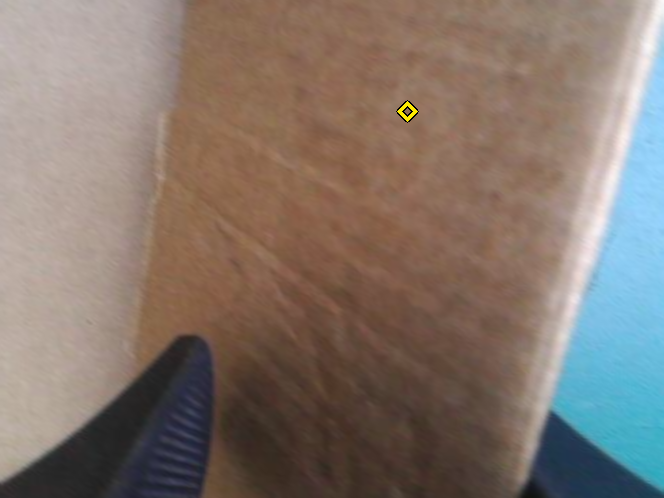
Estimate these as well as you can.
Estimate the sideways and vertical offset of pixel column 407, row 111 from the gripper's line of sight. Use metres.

That's 0.010 metres right and 0.052 metres up.

